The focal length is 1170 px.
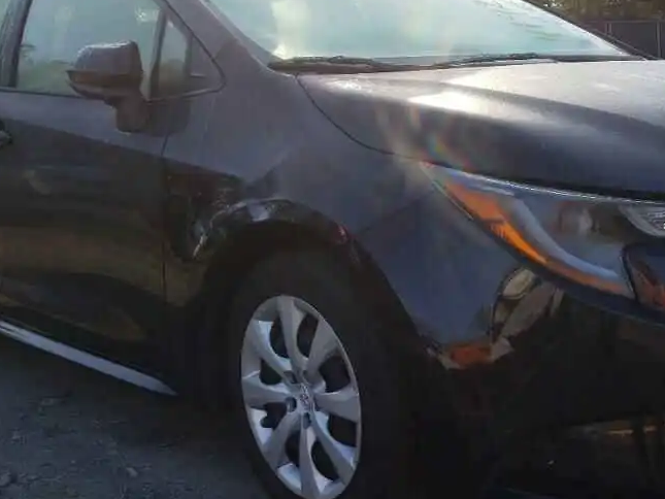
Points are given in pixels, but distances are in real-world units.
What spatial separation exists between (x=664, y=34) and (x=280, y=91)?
3076 cm

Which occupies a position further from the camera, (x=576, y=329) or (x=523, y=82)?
(x=523, y=82)

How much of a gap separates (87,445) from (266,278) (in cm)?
123

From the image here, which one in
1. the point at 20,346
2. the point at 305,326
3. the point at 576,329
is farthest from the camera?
the point at 20,346

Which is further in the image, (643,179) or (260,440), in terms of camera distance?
(260,440)

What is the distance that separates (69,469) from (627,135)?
2.06m

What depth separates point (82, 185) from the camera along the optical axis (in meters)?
3.61

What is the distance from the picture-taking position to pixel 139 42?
11.6 ft

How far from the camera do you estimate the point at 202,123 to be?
10.5 ft

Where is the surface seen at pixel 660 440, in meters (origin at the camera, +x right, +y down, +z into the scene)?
(0.66, 0.39, 2.33)

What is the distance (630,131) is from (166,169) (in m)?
1.32

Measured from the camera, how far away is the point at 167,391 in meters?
3.42

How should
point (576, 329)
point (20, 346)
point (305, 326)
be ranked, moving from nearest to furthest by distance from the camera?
point (576, 329), point (305, 326), point (20, 346)

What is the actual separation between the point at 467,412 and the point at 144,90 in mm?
1471

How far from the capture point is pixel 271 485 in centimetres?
308

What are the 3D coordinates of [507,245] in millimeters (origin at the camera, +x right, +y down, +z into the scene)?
(364, -8, 2419)

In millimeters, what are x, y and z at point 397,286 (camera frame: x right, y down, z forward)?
(144, 81, 2581)

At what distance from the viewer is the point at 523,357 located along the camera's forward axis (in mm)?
2396

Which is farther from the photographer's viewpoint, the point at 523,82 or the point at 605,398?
the point at 523,82

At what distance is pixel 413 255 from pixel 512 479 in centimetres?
53

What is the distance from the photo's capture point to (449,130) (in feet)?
8.62

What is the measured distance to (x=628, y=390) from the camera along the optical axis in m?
2.33

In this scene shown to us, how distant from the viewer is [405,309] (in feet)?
8.44
